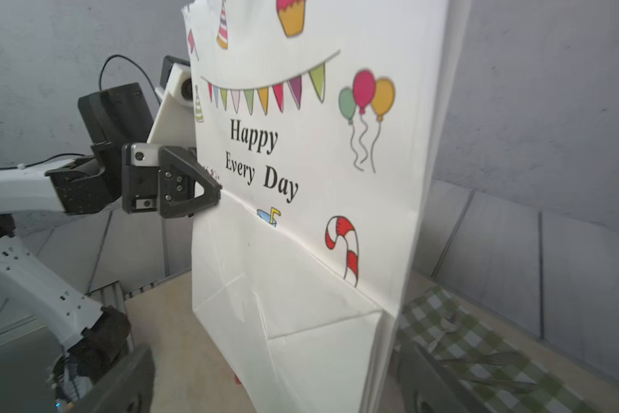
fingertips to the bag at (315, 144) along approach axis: 7 centimeters
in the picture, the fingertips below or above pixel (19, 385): above
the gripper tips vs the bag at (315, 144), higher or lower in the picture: lower
